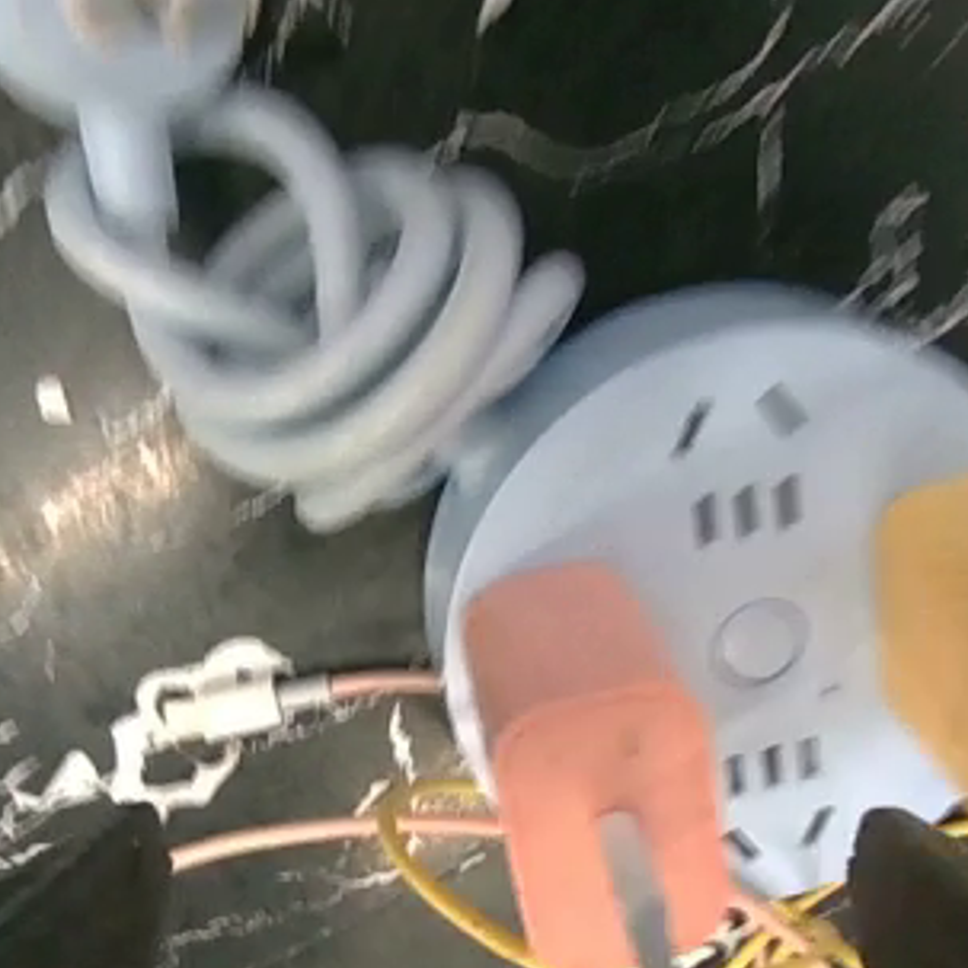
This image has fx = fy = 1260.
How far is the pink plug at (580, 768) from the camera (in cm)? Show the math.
Real size ~ 2.7 cm
Opposite edges: (496, 786), (709, 743)
Size in the image = sqrt((709 - 496)**2 + (786 - 743)**2) = 217 px
Depth = focal length * real size / size in the image = 1260 * 2.7 / 217 = 15.7 cm
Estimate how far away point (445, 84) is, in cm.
18.8
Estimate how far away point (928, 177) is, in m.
0.200
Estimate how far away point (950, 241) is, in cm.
20.5
